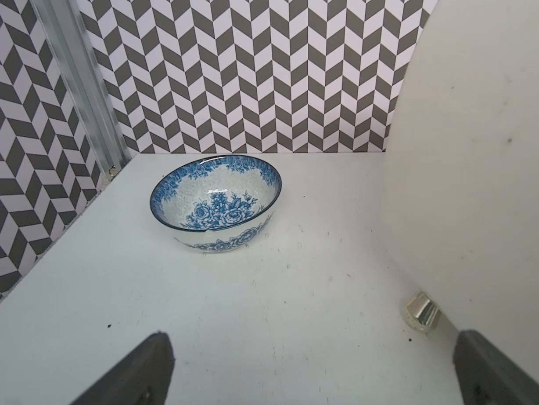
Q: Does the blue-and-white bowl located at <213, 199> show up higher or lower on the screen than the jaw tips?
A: higher
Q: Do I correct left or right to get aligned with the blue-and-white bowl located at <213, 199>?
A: left
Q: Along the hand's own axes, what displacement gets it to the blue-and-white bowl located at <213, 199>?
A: left by 9.3 centimeters, down by 9.2 centimeters, forward by 22.4 centimeters
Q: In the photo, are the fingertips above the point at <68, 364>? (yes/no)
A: yes
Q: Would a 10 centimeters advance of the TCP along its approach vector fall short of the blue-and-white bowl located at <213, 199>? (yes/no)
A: yes
